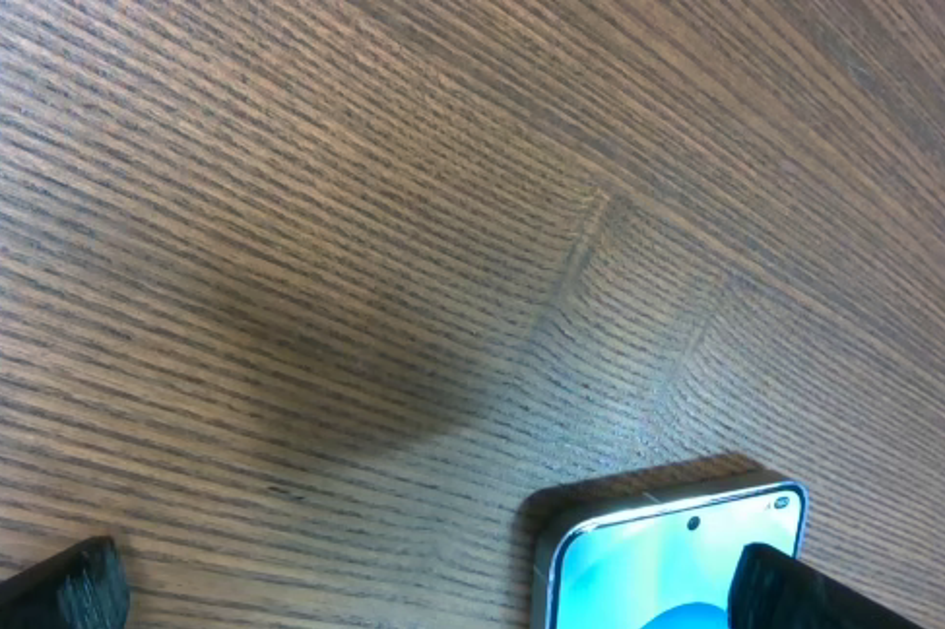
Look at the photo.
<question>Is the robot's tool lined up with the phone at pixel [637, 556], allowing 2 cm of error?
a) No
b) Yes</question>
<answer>a</answer>
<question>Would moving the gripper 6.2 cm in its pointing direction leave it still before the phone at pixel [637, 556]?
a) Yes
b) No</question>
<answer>b</answer>
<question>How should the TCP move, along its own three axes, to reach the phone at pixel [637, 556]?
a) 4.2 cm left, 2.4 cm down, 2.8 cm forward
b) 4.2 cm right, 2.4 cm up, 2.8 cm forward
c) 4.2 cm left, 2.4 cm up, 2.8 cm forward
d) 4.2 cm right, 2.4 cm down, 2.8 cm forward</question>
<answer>d</answer>
